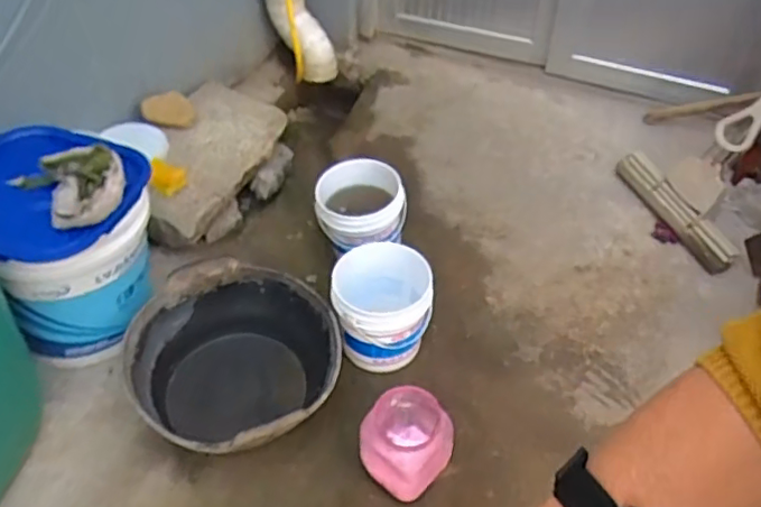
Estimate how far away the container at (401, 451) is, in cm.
113.2
